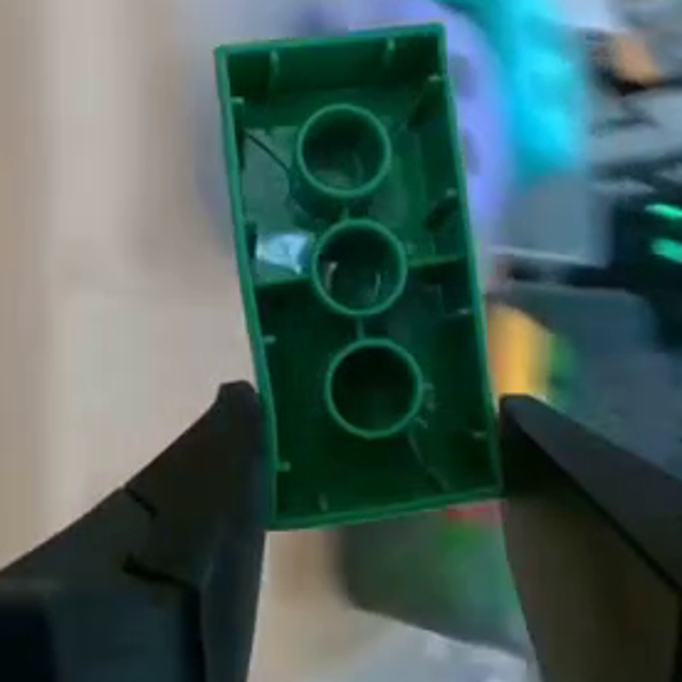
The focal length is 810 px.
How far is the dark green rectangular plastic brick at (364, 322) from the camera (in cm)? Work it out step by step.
True span ≈ 6.3 cm
Endpoints: (327, 38), (390, 516)
Apparent span = √((390 − 327)² + (516 − 38)²) = 482 px
Depth = focal length × true span / apparent span = 810 × 6.3 / 482 = 10.6 cm
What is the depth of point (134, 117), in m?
0.277
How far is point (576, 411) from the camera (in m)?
0.449
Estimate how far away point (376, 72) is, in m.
0.114
